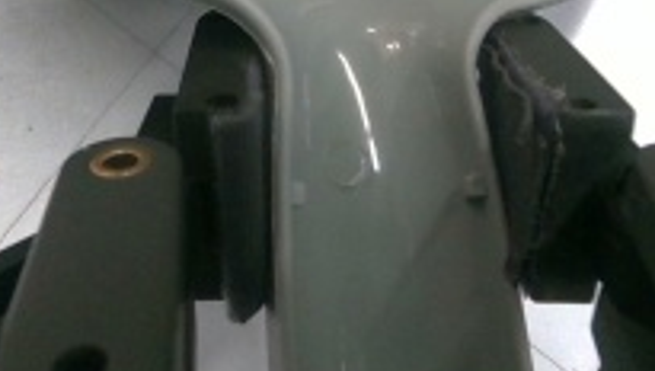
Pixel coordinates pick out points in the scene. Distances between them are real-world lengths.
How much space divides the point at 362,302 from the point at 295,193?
0.62 inches

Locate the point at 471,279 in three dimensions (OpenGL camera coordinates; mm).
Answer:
(18, -11, -86)

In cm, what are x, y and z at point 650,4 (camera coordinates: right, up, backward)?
(7.4, 4.1, -15.5)

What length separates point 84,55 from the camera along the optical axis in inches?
4.52

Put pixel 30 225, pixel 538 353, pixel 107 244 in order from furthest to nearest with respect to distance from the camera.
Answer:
pixel 538 353, pixel 30 225, pixel 107 244

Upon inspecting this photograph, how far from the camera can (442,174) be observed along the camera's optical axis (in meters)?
0.090

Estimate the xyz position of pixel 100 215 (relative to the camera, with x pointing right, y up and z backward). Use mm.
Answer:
(-23, -3, -71)

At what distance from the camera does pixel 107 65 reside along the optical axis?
116 millimetres

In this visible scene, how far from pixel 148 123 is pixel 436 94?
3.9 cm

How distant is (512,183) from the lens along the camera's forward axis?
8.8 centimetres

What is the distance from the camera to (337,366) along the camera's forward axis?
8.2cm

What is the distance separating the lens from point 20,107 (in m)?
0.111

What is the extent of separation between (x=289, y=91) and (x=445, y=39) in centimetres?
2.4

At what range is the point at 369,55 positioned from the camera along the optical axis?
0.095 metres

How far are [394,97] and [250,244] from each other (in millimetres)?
28

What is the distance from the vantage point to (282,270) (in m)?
0.085

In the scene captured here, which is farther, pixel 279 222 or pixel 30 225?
pixel 30 225

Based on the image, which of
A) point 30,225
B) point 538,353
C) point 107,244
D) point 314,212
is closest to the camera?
point 107,244

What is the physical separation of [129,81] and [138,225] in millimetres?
55

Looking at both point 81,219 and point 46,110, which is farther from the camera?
point 46,110

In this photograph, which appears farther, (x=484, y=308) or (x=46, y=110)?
(x=46, y=110)

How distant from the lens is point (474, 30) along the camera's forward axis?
0.096 metres
